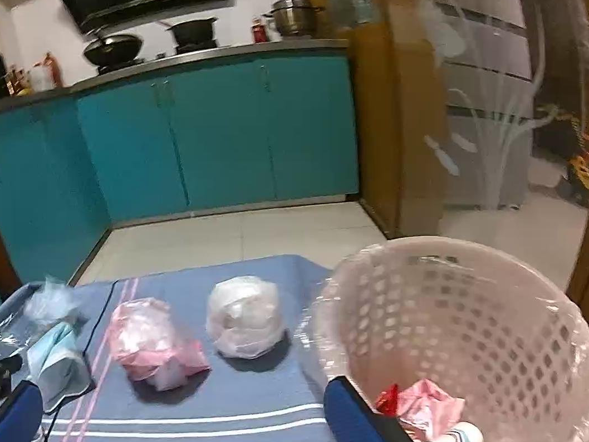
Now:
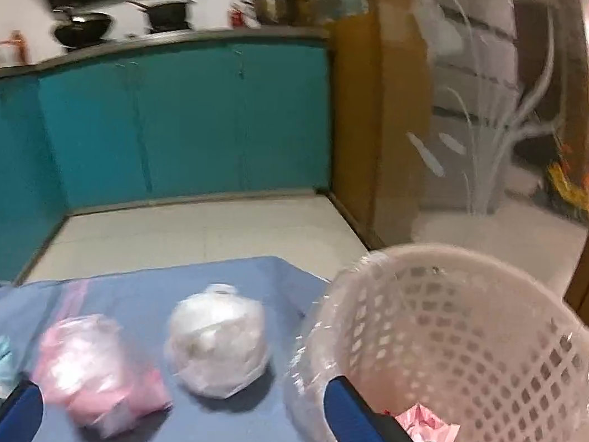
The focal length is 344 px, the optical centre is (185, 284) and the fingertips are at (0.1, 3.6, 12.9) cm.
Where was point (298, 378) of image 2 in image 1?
[305, 337]
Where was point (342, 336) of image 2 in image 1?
[347, 315]
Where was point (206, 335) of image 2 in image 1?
[234, 307]
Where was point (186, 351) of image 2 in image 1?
[220, 324]
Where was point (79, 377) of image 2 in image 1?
[139, 341]
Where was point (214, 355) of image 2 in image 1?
[240, 323]
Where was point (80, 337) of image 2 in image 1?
[139, 313]
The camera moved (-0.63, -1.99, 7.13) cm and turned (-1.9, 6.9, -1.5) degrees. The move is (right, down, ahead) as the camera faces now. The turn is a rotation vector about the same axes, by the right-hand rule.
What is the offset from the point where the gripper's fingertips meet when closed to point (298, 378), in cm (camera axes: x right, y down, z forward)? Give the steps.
Same point in image 1: (305, 337)
Lens distortion: small
Without the rotation = (305, 337) rotated by (1.9, -6.9, 1.5) degrees = (259, 326)
Disparity in y = 326 − 378 = -52 px
Pixels from centre = 326 − 284 = 42 px
Depth = (focal length × move down − pixels from centre × move ahead) / disparity = (344 × (-1.99) − 42 × 7.13) / (-52) = (-684.56 − 299.46) / (-52) = -984.02 / (-52) = 18.9 cm
Right of the camera ≈ 6.6 cm
Down from the camera ≈ 5.5 cm
Offset = (right, down, depth) − fingertips = (6.6, 5.5, 18.9) − (0.1, 3.6, 12.9) = (6.5, 1.9, 6.0) cm
If I closed now, would that point be between the fingertips? no
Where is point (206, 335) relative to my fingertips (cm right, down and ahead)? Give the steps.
Same point in image 1: (234, 307)
Lens distortion: small
Without the rotation = (234, 307) rotated by (1.9, -6.9, 1.5) degrees = (192, 296)
Disparity in y = 296 − 335 = -39 px
Pixels from centre = 296 − 284 = 12 px
Depth = (focal length × move down − pixels from centre × move ahead) / disparity = (344 × (-1.99) − 12 × 7.13) / (-39) = (-684.56 − 85.56) / (-39) = -770.12 / (-39) = 19.7 cm
Right of the camera = (x − centre x) × depth / focal length = (206 − 185) × 19.7 / 344 = 1.2 cm
Down from the camera = (y − centre y) × depth / focal length = (335 − 284) × 19.7 / 344 = 2.9 cm
Offset = (right, down, depth) − fingertips = (1.2, 2.9, 19.7) − (0.1, 3.6, 12.9) = (1.1, -0.7, 6.8) cm
If I closed now, would that point be between the fingertips? no
